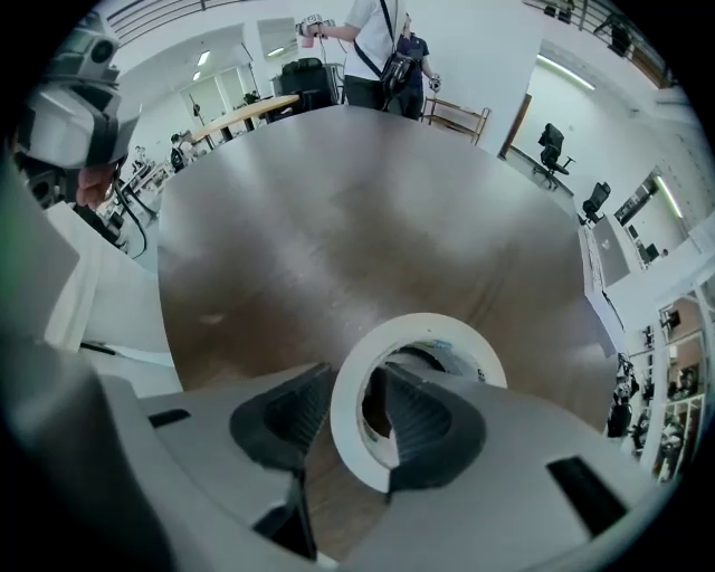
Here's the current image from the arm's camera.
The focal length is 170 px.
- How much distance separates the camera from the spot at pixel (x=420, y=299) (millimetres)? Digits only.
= 166
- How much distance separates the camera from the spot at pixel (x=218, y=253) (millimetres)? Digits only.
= 190
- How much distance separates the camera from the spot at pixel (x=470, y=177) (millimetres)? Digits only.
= 281
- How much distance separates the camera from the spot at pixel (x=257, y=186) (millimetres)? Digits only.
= 253
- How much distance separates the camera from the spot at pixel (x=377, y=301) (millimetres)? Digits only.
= 166
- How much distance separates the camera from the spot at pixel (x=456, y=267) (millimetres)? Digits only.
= 184
